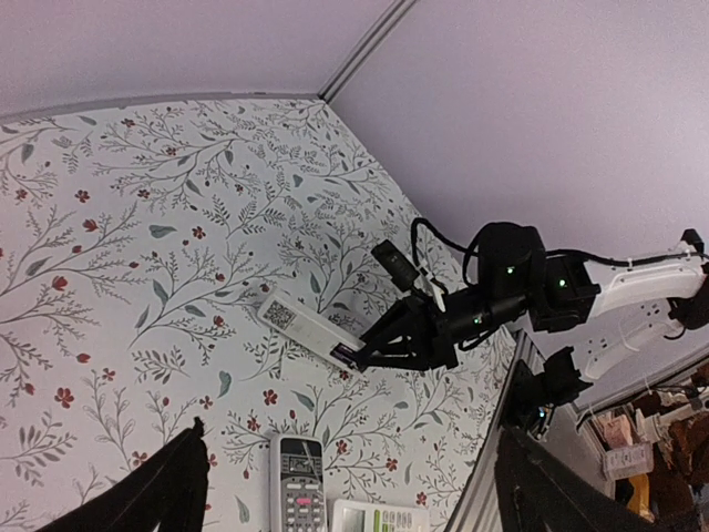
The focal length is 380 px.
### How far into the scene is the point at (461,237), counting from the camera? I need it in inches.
The depth is 32.4 in.

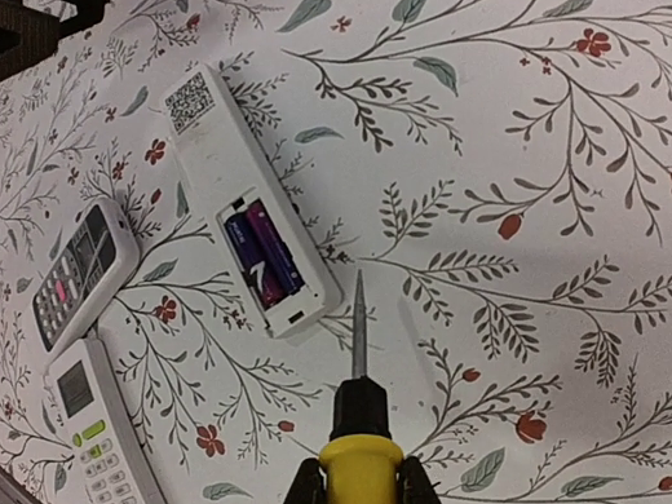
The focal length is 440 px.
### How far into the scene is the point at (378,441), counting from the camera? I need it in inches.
The depth is 3.3 in.

